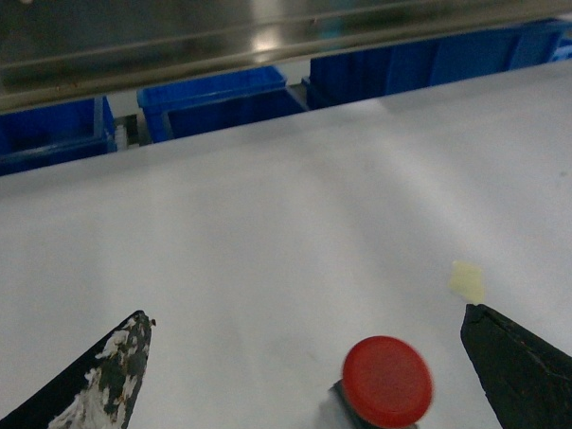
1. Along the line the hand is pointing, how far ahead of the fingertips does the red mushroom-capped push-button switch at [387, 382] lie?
The red mushroom-capped push-button switch at [387, 382] is 1.3 in ahead.
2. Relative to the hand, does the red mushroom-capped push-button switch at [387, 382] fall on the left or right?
From what I can see, right.
